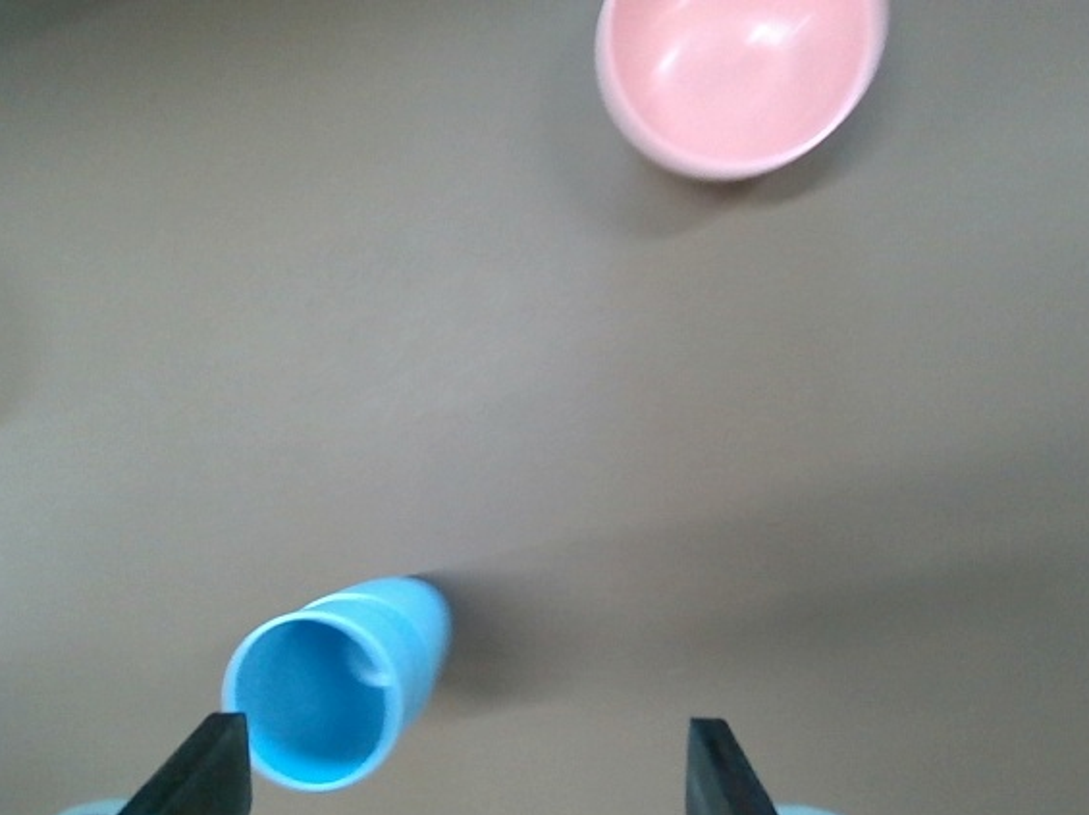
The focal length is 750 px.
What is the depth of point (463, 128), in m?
0.443
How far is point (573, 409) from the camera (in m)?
0.450
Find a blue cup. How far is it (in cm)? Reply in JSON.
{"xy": [330, 679], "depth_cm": 40.8}
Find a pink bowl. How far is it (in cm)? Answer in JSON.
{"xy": [723, 87], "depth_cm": 41.1}
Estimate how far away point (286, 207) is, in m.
0.463
